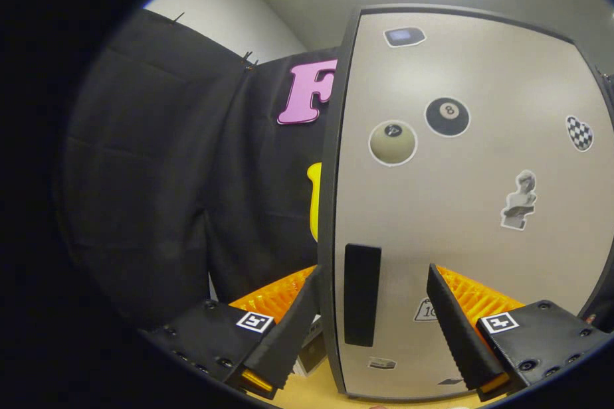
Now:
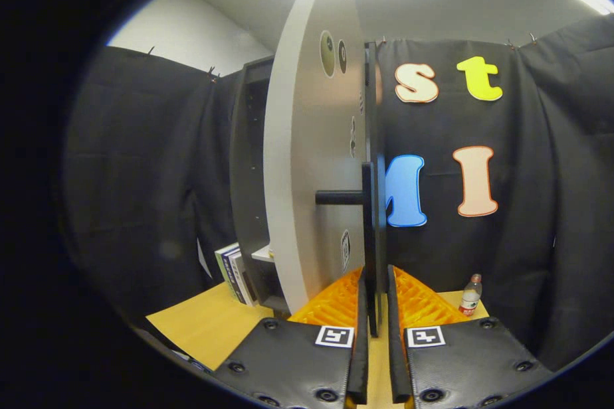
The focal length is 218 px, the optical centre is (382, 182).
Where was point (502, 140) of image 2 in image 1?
hidden
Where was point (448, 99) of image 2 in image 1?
hidden
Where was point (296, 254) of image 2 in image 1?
moved
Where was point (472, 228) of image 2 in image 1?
hidden
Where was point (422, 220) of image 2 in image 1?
hidden
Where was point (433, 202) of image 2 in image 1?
hidden
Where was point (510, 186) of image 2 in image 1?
hidden
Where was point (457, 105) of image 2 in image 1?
hidden
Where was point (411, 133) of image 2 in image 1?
hidden
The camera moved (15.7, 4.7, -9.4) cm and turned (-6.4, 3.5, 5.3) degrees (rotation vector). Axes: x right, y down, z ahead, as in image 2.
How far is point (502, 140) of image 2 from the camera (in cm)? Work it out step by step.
Same point in image 1: hidden, so can't triangulate
Depth by eye ≈ 71.1 cm
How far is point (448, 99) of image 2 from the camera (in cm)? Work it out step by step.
Same point in image 1: hidden, so can't triangulate
Depth by eye ≈ 73.8 cm
